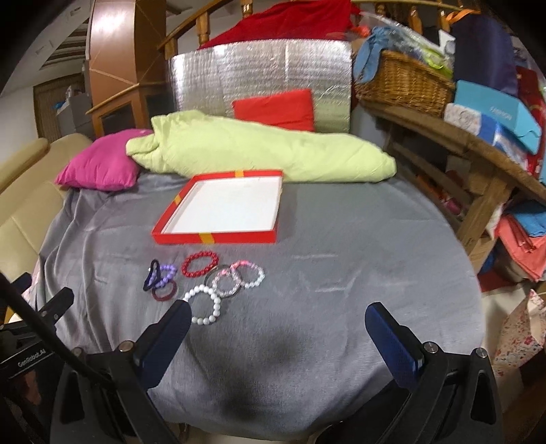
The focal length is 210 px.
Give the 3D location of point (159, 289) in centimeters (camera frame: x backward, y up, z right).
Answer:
(-31.2, -8.2, -19.9)

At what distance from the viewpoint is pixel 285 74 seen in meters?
0.83

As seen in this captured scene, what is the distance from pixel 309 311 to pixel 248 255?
145 millimetres

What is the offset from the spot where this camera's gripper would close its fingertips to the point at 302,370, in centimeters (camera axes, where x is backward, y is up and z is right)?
(-9.7, -12.6, 3.2)

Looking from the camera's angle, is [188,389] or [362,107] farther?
[362,107]

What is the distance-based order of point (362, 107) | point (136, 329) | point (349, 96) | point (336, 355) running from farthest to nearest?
point (362, 107), point (349, 96), point (136, 329), point (336, 355)

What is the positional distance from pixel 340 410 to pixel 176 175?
2.445 feet

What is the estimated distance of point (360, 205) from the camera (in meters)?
0.47

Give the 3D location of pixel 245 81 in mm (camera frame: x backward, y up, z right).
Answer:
(-860, 834, -161)

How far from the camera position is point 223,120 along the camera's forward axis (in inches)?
25.34

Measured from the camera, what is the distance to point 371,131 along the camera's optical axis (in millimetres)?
1007

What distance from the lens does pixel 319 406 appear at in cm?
19.9

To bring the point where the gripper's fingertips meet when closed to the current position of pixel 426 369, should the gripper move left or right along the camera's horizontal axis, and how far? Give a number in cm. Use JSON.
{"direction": "right", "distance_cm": 5.4}

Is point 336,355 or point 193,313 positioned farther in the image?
point 193,313

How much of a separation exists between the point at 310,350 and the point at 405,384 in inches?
7.94

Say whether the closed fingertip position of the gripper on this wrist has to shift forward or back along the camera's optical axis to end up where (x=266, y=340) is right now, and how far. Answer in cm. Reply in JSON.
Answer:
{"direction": "forward", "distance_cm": 12.4}

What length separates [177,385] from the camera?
0.683 ft

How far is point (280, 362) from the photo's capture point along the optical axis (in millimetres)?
234

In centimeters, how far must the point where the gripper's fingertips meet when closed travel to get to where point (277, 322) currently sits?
15.9

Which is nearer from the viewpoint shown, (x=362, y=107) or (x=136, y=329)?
(x=136, y=329)

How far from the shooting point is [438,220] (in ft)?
1.42

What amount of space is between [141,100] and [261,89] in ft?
2.09

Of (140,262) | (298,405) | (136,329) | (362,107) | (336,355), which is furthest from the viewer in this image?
(362,107)

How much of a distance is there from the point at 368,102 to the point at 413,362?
3.443ft

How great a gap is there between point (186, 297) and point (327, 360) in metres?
0.22

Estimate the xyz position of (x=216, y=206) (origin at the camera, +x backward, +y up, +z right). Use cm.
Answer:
(-48.7, 8.3, -14.3)

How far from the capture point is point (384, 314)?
3.56 inches
